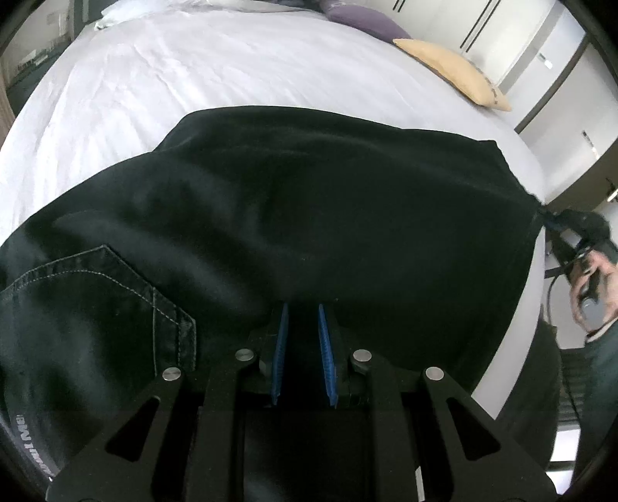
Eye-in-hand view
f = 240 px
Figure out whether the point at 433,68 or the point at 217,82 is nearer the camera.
The point at 217,82
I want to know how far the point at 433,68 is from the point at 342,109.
Roughly 66.2cm
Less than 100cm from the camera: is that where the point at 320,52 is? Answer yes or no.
Yes
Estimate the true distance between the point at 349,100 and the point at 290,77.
Roughly 11.1cm
